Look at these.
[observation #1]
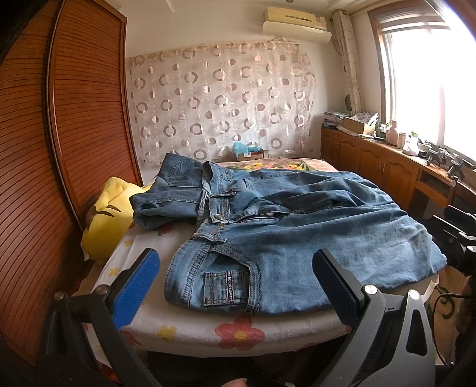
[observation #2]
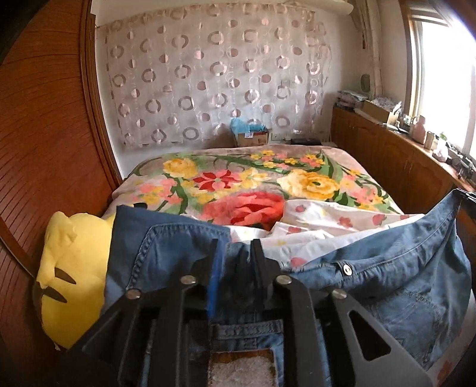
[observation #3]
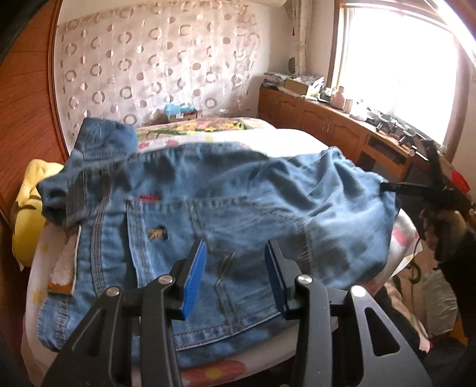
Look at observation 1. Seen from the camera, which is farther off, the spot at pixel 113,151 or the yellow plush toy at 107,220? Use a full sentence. Between the spot at pixel 113,151 and the yellow plush toy at 107,220, the one lying at greater depth is the spot at pixel 113,151.
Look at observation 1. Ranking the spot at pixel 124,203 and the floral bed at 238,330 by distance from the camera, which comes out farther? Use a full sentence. Of the two, the spot at pixel 124,203 and the floral bed at 238,330, the farther is the spot at pixel 124,203.
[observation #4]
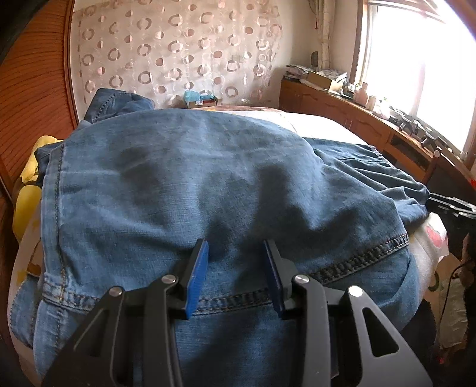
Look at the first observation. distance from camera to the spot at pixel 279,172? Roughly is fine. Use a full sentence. Looking through the camera, the spot at pixel 279,172 is about 54 cm away.
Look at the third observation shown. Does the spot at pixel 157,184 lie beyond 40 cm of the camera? nope
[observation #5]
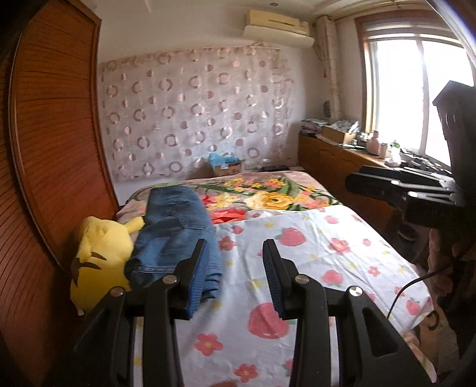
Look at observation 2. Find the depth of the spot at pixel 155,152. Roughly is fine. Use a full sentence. The spot at pixel 155,152 lies at roughly 175 cm from the camera.
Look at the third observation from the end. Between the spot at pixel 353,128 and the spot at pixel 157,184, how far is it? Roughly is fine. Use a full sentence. Taking depth into account, the spot at pixel 157,184 and the spot at pixel 353,128 are 148 cm apart.
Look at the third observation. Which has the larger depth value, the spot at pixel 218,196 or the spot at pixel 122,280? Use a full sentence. Between the spot at pixel 218,196 and the spot at pixel 122,280, the object deeper in the scene is the spot at pixel 218,196.
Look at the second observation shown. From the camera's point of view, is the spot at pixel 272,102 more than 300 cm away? nope
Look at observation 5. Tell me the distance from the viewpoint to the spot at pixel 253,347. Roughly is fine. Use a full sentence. The spot at pixel 253,347 is at a depth of 22 cm.
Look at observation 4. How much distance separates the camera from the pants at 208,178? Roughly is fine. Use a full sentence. The pants at 208,178 is at a depth of 14 cm.
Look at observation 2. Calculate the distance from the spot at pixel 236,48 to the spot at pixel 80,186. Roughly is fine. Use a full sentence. The spot at pixel 80,186 lies at a distance from the spot at pixel 236,48 of about 163 cm.
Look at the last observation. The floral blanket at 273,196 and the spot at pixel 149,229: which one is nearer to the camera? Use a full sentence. Between the spot at pixel 149,229 and the floral blanket at 273,196, the nearer to the camera turns out to be the spot at pixel 149,229.
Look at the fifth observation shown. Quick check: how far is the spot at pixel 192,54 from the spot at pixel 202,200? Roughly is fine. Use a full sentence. The actual distance between the spot at pixel 192,54 and the spot at pixel 202,200 is close to 159 cm.
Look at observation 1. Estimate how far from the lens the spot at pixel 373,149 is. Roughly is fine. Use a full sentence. The distance from the camera to the spot at pixel 373,149 is 129 cm.
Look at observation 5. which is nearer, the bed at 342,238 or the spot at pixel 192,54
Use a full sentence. Between the bed at 342,238 and the spot at pixel 192,54, the one closer to the camera is the bed at 342,238.
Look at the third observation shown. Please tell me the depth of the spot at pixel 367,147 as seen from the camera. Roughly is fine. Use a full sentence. The distance from the camera to the spot at pixel 367,147 is 108 cm.
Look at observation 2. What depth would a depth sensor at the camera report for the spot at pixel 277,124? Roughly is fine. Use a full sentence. The camera sees the spot at pixel 277,124 at a depth of 176 cm.
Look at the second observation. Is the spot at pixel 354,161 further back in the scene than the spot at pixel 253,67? nope
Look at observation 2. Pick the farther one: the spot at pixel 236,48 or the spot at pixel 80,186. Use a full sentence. Of the pair the spot at pixel 236,48 and the spot at pixel 80,186, the one farther out is the spot at pixel 236,48.
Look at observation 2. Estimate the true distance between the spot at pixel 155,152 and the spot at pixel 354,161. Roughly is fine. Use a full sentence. Measured point to point, the spot at pixel 155,152 and the spot at pixel 354,161 are 182 cm apart.
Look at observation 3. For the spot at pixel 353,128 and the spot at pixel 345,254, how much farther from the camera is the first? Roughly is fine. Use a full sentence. With the spot at pixel 345,254 set to zero depth, the spot at pixel 353,128 sits at 100 cm.
